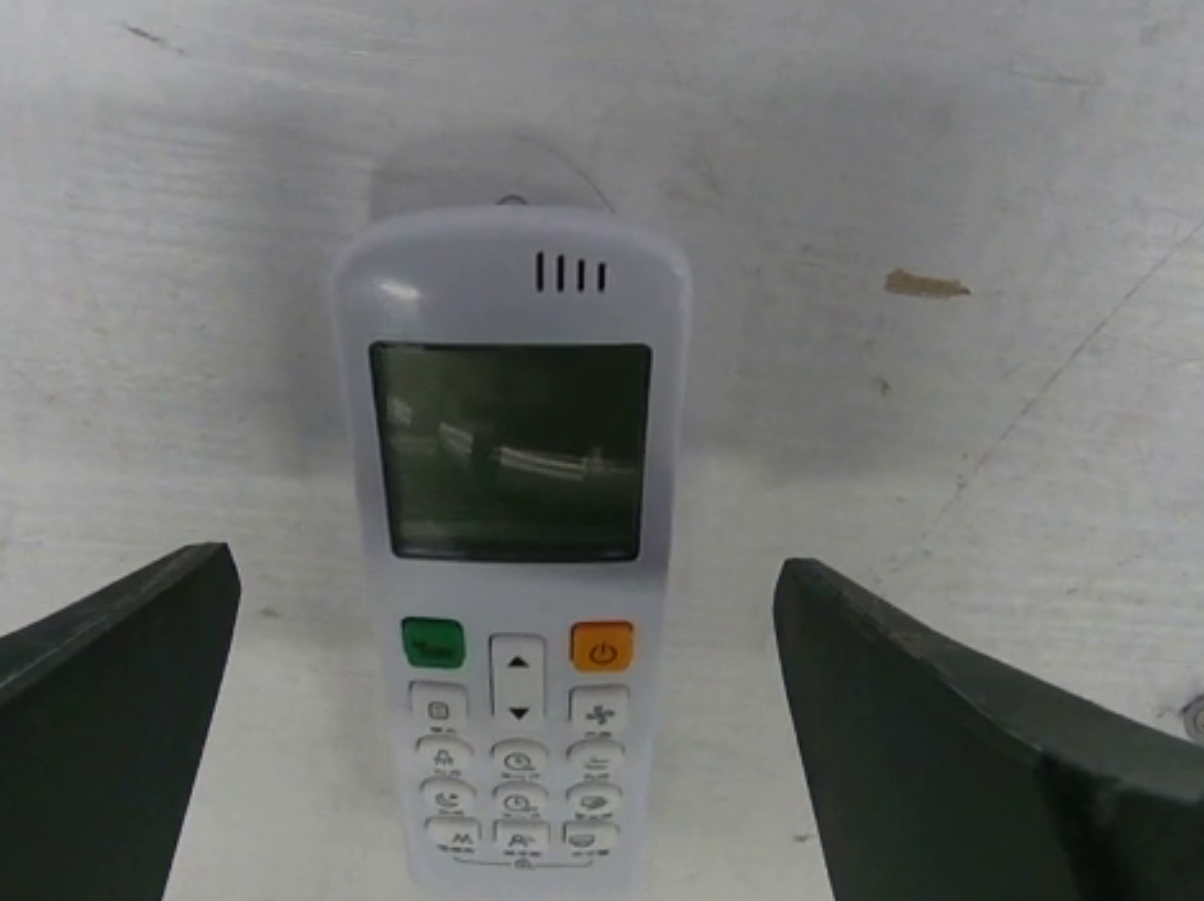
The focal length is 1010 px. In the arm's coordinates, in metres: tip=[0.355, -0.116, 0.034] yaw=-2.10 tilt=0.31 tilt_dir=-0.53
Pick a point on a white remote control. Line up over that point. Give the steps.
White remote control: at (513, 574)
Where the gripper would land: (501, 574)
Error right in the picture ~ 0.002 m
Error up in the picture ~ 0.000 m
Picture right, in the arm's axes = (cos(yaw), sin(yaw)) = (cos(-2.10), sin(-2.10)) = (-0.505, -0.863)
Picture up, in the arm's axes = (-sin(yaw), cos(yaw)) = (0.863, -0.505)
Move = error right * picture right + error up * picture up = 0.002 * (-0.505, -0.863) + 0.000 * (0.863, -0.505) = (-0.001, -0.002) m
Goal = tip + move = (0.355, -0.116) + (-0.001, -0.002) = (0.354, -0.118) m
Length of the move = sqrt((-0.001)**2 + (-0.002)**2) = 0.002 m
Lined up already (within 0.02 m)? 0.002 < 0.02, so yes
